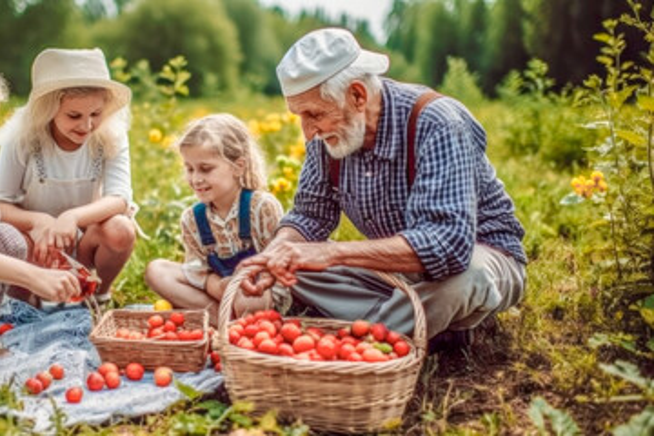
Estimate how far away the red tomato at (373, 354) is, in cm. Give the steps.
Endpoints: (361, 359), (388, 358)
True size ~ 8.2 cm
Size in the image = sqrt((388 - 361)**2 + (359 - 358)**2) = 27 px
Focal length ~ 790 px
Distance from the camera = focal length * true size / size in the image = 790 * 8.2 / 27 = 239.9 cm
